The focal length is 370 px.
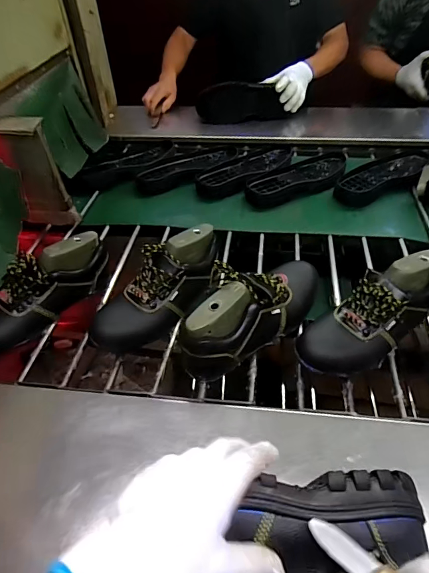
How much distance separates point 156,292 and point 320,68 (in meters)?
1.05

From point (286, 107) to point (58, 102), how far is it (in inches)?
25.30

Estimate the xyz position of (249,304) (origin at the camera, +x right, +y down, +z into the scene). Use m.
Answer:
(0.050, 0.025, 0.536)

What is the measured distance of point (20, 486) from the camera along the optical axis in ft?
2.10

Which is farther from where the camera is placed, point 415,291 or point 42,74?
point 42,74

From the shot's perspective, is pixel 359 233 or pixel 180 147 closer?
pixel 359 233

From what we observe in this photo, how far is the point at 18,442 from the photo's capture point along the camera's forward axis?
0.65 m

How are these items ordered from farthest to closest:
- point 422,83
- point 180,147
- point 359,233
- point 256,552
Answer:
1. point 422,83
2. point 180,147
3. point 359,233
4. point 256,552

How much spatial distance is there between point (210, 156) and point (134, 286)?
0.57 metres

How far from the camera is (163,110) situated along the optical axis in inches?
46.96

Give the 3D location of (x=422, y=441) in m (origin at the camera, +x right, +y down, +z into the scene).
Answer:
(0.252, 0.188, 0.452)

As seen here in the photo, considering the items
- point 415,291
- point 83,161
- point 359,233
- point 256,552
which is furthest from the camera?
point 83,161

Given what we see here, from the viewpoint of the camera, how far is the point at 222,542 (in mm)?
276

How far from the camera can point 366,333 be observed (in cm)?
53.3

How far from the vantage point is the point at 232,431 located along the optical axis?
1.541 feet

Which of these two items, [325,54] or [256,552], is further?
[325,54]

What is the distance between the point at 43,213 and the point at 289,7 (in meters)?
1.07

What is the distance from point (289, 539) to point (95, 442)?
27.4cm

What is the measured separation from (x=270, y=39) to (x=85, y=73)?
0.70 metres

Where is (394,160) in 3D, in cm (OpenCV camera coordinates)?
(47.1, -32.9, 97.6)

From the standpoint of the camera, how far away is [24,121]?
2.265 feet

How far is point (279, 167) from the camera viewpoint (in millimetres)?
972

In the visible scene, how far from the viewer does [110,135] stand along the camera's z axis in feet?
3.58
